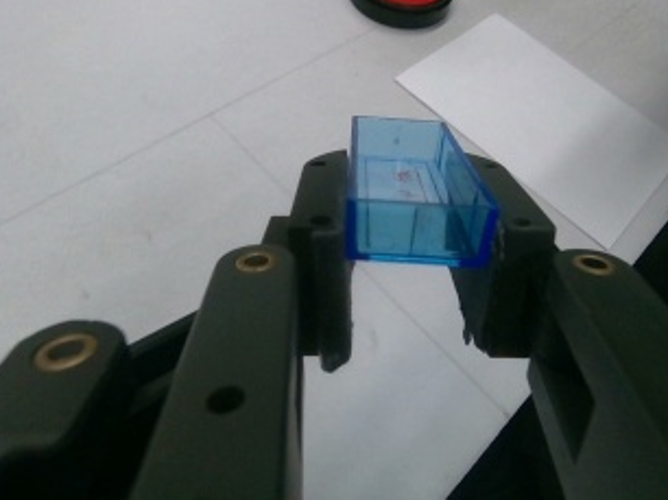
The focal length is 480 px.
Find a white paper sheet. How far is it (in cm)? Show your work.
Position in the image: (583, 149)
Opposite edges: (448, 45), (647, 198)
Size in the image = √((647 − 448)² + (198 − 45)²) = 251 px
True size ≈ 14.7 cm
Distance = focal length × true size / size in the image = 480 × 14.7 / 251 = 28.1 cm
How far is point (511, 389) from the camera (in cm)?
19.5
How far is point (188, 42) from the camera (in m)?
0.264
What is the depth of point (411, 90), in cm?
27.1
